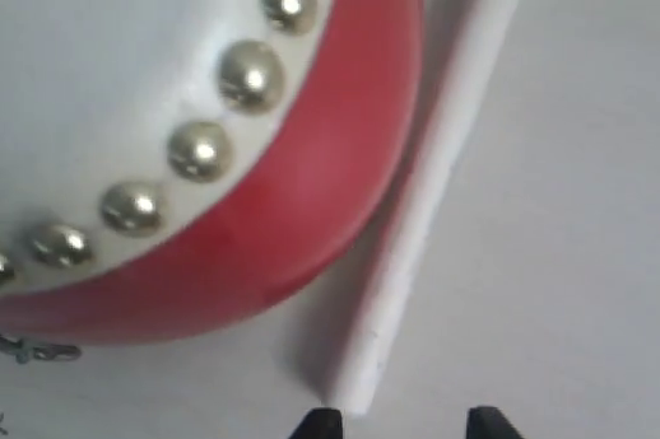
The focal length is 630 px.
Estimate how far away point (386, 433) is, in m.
0.18
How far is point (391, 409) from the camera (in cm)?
18.3
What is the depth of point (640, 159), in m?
0.18
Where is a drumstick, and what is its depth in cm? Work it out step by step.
Location: (396, 279)
Opposite edges: (400, 195), (436, 208)
Apparent size = √((436 - 400)² + (208 - 195)²) = 38 px
Physical size ≈ 1.1 cm
Depth = focal length · physical size / apparent size = 630 · 1.1 / 38 = 18.2 cm
